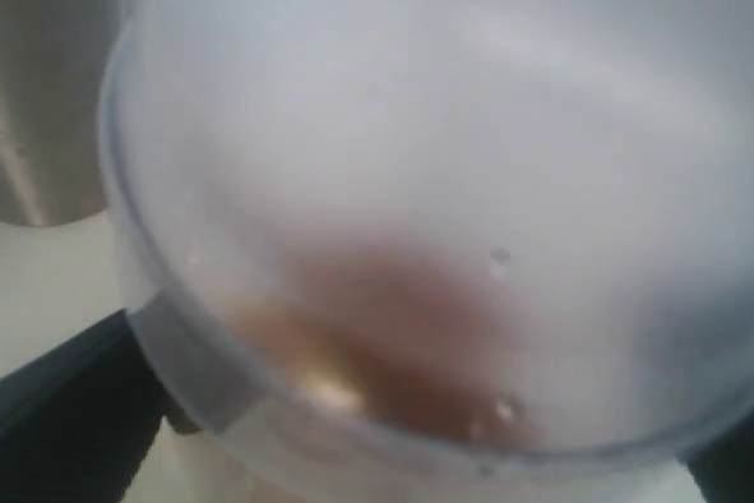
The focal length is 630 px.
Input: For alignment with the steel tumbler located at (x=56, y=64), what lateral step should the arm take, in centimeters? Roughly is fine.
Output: Roughly 10cm left.
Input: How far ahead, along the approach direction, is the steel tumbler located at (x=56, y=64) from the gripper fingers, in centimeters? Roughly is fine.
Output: Around 7cm forward.
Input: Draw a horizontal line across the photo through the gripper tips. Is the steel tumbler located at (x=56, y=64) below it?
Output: No.
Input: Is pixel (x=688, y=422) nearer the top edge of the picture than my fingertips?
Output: No.
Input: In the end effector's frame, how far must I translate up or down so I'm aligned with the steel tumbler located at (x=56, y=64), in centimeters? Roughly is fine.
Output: Move the gripper 4cm up.
